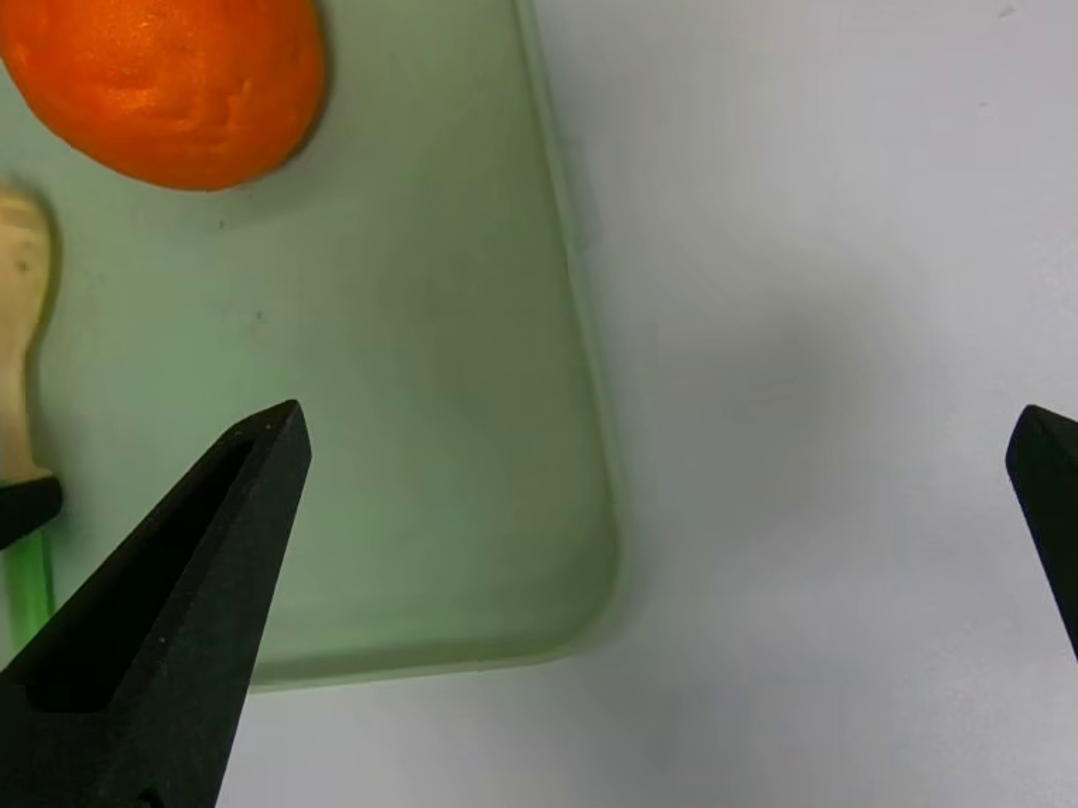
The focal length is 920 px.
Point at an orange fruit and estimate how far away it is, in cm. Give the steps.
Pixel: (163, 51)
Endpoints: (12, 76), (327, 76)
Size in pixels = 327 - 12 = 315 px
Physical size ~ 7.6 cm
Depth = focal length * physical size / size in pixels = 920 * 7.6 / 315 = 22.2 cm
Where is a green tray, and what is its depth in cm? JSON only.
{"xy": [351, 284], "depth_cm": 27.7}
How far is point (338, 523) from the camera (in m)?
0.287
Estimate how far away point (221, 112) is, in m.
0.229
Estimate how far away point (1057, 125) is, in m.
0.215
